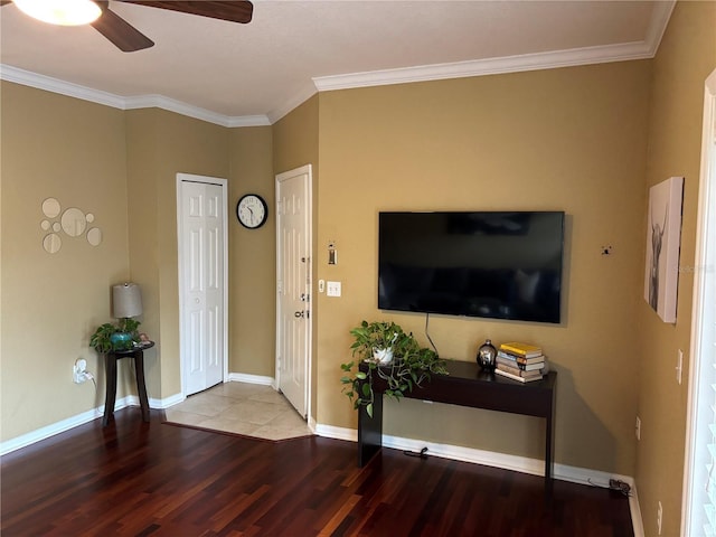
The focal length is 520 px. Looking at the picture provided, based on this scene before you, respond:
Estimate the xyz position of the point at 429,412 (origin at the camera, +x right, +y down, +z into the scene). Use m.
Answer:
(0.49, 0.99, 3.55)

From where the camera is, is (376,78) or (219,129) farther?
(219,129)

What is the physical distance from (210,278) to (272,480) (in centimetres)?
228

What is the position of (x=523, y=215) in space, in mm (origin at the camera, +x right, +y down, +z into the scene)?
(995, -321, 3117)

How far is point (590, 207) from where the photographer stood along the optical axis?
3.07 metres

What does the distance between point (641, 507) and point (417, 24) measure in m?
2.76

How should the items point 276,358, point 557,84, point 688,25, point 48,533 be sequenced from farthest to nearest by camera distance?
point 276,358, point 557,84, point 48,533, point 688,25

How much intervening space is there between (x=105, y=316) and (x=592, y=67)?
13.1 ft

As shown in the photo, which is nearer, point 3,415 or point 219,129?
point 3,415

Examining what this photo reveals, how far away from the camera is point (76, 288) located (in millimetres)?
4008

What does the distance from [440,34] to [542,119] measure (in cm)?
84

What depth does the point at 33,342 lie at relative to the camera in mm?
3721

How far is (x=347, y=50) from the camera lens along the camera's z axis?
3064 mm

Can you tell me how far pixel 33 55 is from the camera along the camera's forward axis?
3230 millimetres

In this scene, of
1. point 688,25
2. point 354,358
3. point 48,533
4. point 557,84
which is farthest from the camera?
point 354,358

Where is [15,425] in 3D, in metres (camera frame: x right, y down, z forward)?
(-2.40, 1.10, 3.61)

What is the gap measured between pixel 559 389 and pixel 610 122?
1.63 metres

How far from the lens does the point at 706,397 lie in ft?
5.12

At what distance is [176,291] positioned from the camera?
14.8 ft

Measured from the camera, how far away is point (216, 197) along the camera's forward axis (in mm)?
4914

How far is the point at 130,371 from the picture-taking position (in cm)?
447

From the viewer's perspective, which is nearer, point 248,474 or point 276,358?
point 248,474

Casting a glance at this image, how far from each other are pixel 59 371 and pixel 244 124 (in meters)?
2.66
